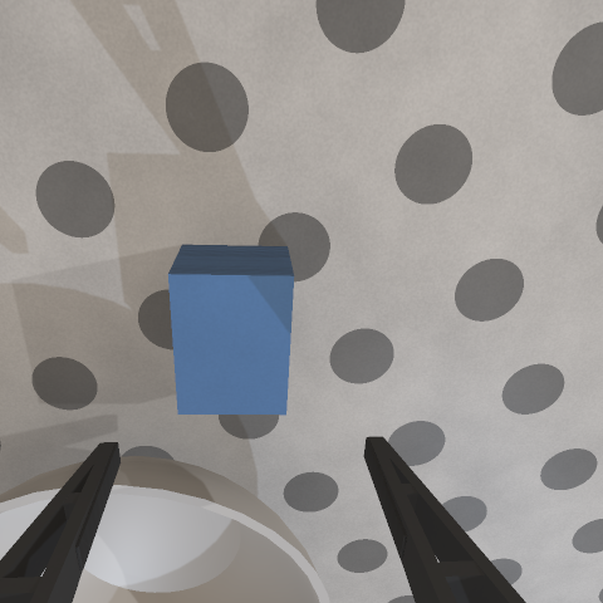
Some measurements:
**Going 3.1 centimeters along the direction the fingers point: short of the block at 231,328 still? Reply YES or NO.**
NO

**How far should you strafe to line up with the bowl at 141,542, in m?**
Left 0.04 meters

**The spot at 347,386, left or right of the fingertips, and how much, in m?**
Right 0.03 meters

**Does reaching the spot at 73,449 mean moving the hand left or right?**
Left

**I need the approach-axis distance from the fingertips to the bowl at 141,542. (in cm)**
4 centimeters

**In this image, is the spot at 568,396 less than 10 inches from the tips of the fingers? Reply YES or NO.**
YES

